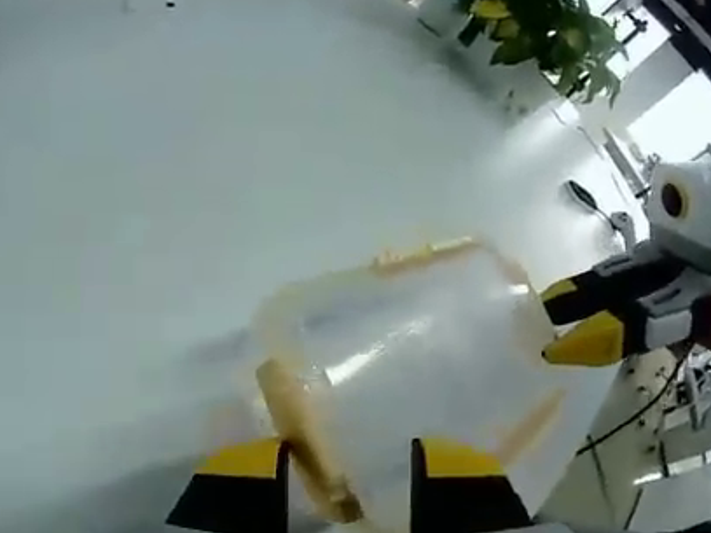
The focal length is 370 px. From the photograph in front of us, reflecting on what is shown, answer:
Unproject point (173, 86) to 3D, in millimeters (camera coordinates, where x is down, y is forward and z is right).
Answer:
(-146, 249, -147)

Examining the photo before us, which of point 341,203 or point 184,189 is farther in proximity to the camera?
point 341,203

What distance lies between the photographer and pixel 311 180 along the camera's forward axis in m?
0.27

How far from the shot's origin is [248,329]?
0.19 m

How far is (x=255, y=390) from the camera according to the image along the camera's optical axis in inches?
7.06

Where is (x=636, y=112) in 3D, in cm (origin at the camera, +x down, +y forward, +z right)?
(-203.1, 350.7, 370.1)

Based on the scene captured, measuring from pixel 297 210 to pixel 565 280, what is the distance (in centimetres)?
19.6

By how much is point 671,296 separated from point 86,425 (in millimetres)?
322

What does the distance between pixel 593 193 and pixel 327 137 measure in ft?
2.29

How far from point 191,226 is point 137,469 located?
0.14m

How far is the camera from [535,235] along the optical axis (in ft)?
1.39

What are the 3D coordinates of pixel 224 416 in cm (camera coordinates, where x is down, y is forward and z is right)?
(7.4, 16.4, -6.5)

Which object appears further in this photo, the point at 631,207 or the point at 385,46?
the point at 631,207

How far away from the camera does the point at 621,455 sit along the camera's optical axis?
1727 millimetres

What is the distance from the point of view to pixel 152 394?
0.496ft

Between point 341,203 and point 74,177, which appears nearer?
point 74,177

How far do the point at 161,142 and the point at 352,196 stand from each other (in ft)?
0.49

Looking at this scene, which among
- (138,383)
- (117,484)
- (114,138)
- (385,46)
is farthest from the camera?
(385,46)

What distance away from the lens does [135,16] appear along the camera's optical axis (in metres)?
0.27

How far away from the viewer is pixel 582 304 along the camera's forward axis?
0.22 m

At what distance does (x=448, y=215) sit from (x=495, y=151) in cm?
21.8

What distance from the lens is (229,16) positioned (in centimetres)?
34.0

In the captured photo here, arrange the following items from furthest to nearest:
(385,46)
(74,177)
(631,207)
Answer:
(631,207)
(385,46)
(74,177)
